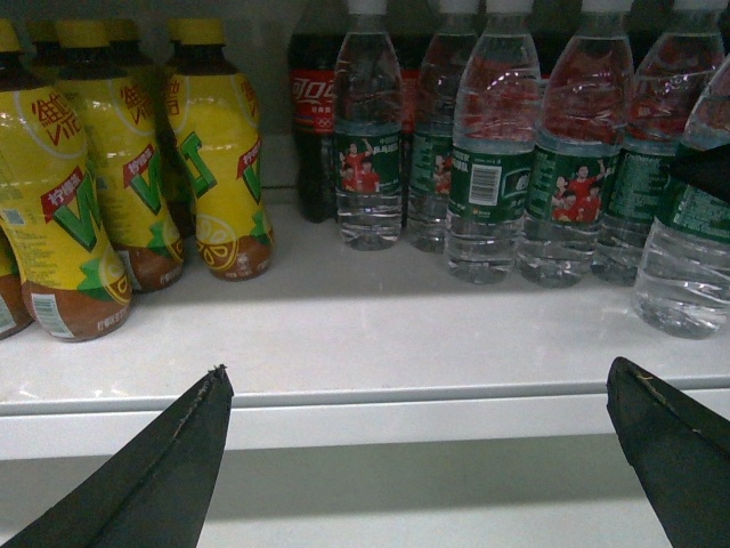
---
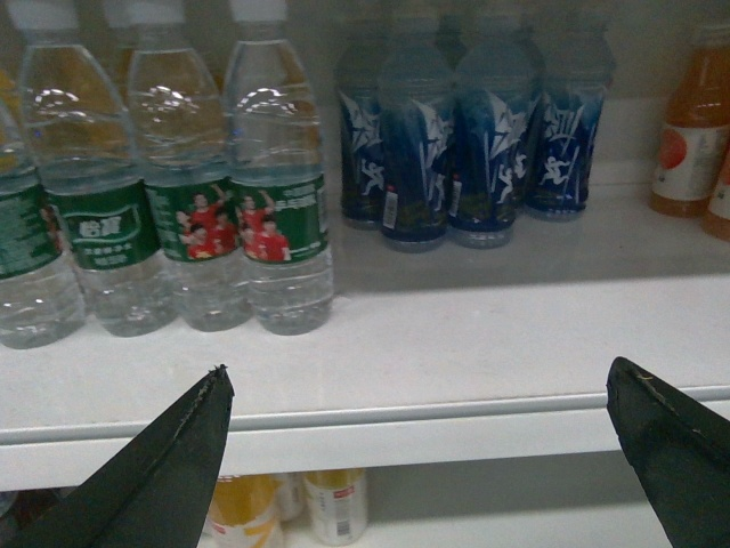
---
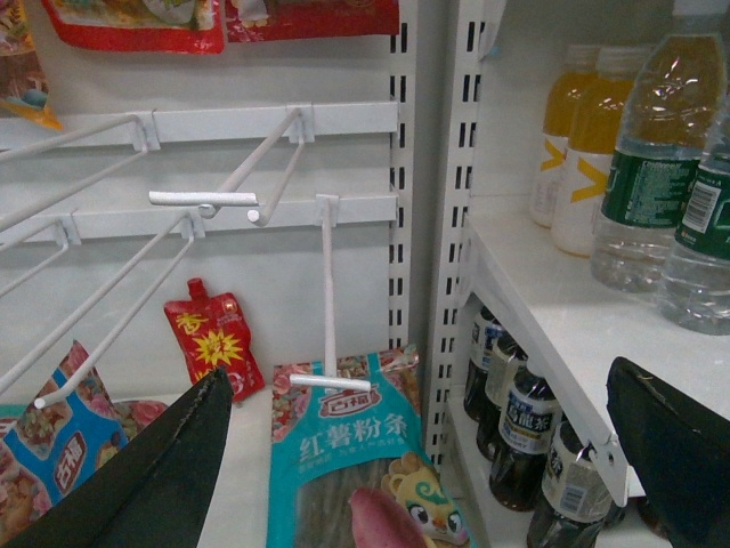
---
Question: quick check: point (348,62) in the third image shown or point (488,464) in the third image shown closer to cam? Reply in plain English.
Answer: Pretty sure it's point (348,62) in the third image shown.

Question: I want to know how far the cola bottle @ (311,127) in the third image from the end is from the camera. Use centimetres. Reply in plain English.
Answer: It's about 45.1 cm away.

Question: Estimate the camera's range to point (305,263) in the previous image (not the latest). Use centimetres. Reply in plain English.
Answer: Roughly 31.8 cm from the viewpoint.

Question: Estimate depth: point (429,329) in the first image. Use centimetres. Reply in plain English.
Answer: Approximately 34.9 cm.

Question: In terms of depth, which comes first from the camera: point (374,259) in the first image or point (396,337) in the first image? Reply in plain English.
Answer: Point (396,337) in the first image is nearer.

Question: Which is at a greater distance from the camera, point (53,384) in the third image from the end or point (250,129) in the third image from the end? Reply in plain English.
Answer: Point (250,129) in the third image from the end is farther.

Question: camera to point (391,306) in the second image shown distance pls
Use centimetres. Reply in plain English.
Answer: I'd say 38.3 cm.

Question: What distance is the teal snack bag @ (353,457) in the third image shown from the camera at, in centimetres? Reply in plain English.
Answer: The camera is 48.4 cm from the teal snack bag @ (353,457) in the third image shown.

